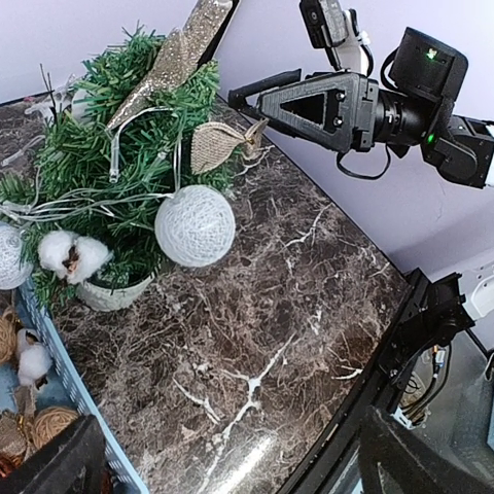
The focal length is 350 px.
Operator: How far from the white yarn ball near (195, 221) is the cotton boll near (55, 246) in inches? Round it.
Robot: 4in
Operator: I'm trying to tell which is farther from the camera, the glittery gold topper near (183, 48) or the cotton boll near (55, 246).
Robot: the cotton boll
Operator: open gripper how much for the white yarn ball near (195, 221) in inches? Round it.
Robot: 2in
